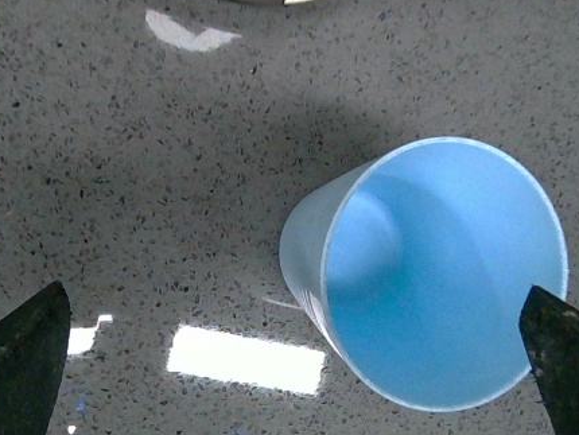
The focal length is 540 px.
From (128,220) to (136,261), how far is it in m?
0.017

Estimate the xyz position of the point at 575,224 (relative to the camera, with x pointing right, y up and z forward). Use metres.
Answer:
(0.135, -0.003, 0.267)

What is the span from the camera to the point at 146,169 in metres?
0.209

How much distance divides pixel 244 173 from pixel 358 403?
0.110 meters

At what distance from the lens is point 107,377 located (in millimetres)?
204

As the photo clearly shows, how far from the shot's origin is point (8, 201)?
19.3cm

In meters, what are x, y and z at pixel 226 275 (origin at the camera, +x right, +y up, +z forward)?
(-0.026, -0.024, 0.219)

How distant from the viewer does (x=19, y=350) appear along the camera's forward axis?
7.8 cm

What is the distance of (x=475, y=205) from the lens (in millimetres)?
187

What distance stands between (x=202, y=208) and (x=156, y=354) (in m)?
0.061

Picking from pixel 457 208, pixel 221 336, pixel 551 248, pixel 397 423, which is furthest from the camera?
pixel 397 423

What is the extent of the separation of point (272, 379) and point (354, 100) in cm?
12.4

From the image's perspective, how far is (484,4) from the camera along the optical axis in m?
0.257

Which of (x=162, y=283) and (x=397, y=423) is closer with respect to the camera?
(x=162, y=283)

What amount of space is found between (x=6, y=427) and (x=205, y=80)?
166 mm

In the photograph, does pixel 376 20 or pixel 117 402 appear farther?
pixel 376 20

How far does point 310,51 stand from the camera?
231 millimetres

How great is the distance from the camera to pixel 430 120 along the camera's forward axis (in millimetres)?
247

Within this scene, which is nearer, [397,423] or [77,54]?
[77,54]

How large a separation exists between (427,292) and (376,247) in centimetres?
3.2

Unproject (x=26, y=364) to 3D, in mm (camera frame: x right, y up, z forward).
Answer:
(-41, -23, 80)

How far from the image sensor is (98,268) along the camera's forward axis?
20.3 centimetres

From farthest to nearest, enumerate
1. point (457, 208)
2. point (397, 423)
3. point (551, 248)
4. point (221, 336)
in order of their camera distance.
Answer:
point (397, 423)
point (221, 336)
point (457, 208)
point (551, 248)
